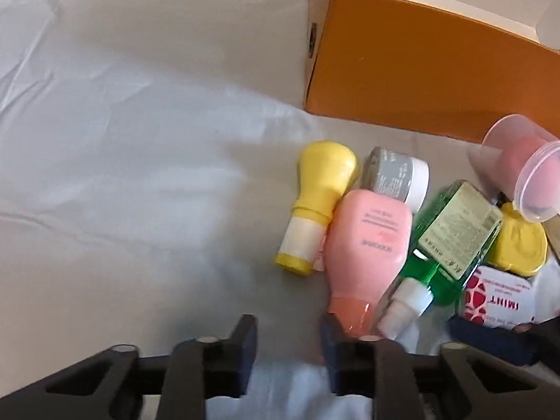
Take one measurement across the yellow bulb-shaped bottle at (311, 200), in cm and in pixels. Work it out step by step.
True span: about 8.1 cm
Endpoints: (281, 266), (338, 143)
Span in pixels = sqrt((338 - 281)^2 + (266 - 143)^2) = 136 px
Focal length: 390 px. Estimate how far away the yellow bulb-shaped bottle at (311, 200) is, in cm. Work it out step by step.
Distance from the camera = focal length * true span / span in pixels = 390 * 8.1 / 136 = 23.2 cm
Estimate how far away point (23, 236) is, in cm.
21.1
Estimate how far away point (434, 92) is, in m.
0.242
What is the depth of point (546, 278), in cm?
25.0
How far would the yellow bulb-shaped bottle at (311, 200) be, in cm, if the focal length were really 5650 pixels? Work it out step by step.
Distance from the camera = focal length * true span / span in pixels = 5650 * 8.1 / 136 = 336.5 cm
